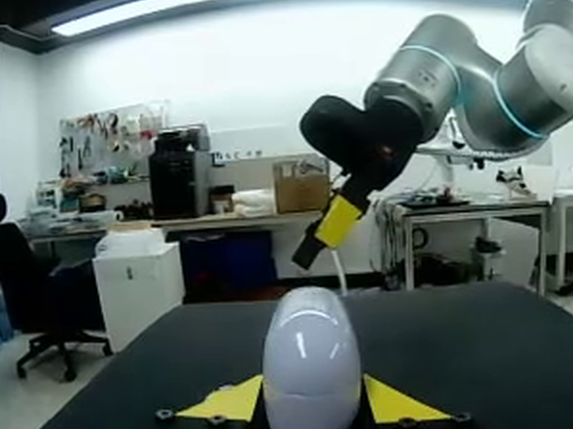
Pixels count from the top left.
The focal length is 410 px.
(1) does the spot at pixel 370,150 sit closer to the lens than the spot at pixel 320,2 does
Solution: yep
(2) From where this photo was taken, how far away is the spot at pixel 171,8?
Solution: About 3.14 m.
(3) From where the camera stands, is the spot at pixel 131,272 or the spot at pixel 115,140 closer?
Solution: Should be the spot at pixel 131,272.
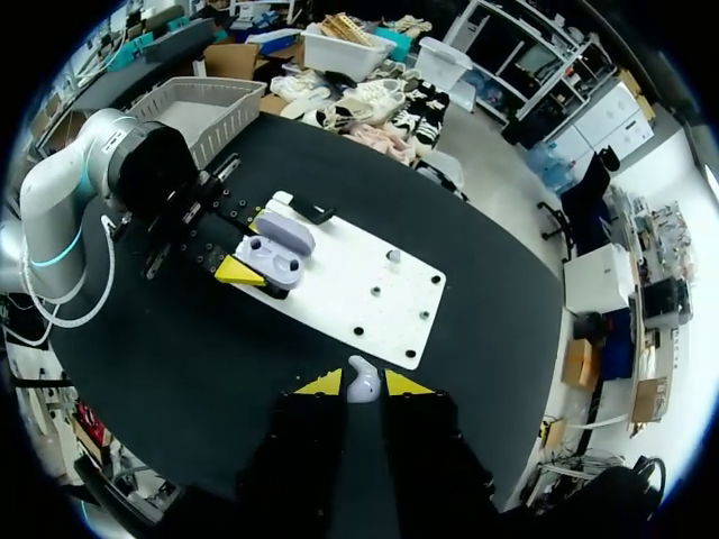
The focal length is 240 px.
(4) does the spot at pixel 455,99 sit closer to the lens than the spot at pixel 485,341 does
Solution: nope
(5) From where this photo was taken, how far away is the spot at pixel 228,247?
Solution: About 0.30 m.
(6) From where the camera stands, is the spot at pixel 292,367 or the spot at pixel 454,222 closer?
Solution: Should be the spot at pixel 292,367.
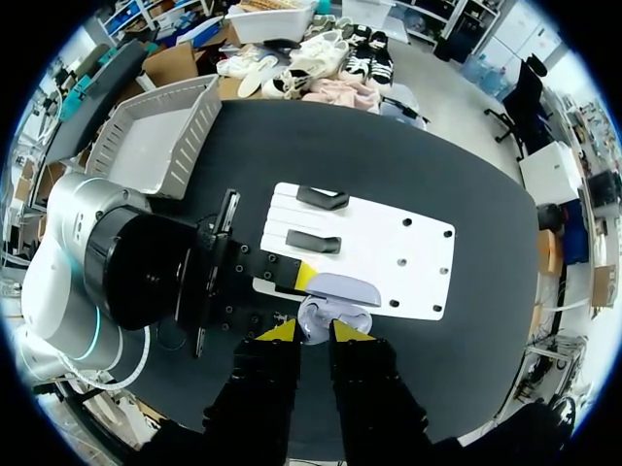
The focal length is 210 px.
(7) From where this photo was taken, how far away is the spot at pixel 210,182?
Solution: About 0.30 m.
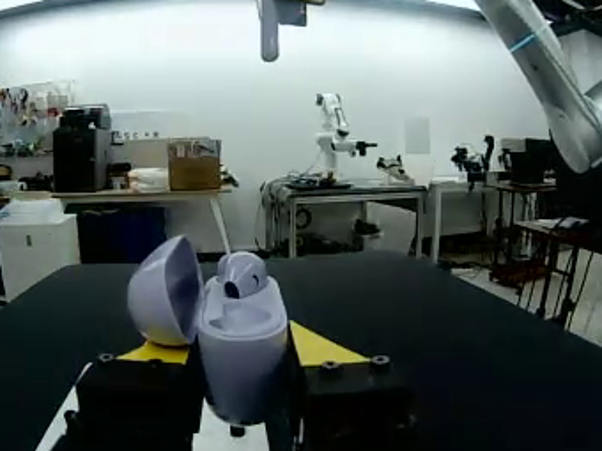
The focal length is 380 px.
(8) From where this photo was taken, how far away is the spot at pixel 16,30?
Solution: About 2.41 m.
